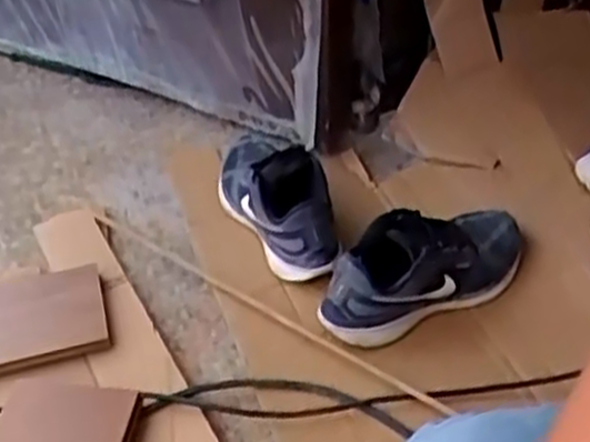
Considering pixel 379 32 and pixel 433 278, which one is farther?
pixel 379 32

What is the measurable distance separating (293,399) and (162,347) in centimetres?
16.4

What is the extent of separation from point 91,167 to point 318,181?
1.250 feet

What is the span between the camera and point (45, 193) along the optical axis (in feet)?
3.729

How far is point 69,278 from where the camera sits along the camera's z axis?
972 mm

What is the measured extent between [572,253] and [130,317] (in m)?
0.515

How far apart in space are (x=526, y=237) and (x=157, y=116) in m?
0.583

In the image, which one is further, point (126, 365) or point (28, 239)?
point (28, 239)

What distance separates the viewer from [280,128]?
1.153 meters

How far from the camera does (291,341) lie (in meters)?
0.908

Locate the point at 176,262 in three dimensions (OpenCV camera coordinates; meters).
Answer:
(-0.147, 0.051, 1.016)

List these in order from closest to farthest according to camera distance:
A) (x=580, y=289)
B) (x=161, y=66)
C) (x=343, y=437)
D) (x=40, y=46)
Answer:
(x=343, y=437)
(x=580, y=289)
(x=161, y=66)
(x=40, y=46)

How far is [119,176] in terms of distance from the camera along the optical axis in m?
1.146

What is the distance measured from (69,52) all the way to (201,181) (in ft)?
1.271

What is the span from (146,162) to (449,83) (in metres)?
0.435

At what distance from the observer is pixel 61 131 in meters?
1.229

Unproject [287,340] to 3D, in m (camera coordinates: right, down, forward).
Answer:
(-0.009, 0.132, 0.908)

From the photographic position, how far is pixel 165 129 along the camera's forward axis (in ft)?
4.023

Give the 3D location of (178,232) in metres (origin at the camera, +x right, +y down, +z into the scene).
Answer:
(-0.149, 0.015, 1.051)

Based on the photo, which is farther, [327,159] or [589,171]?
[327,159]

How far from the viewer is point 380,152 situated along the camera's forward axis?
3.790 ft

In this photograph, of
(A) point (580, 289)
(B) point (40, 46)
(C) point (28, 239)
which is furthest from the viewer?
(B) point (40, 46)

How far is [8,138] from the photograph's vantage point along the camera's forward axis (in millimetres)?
1230
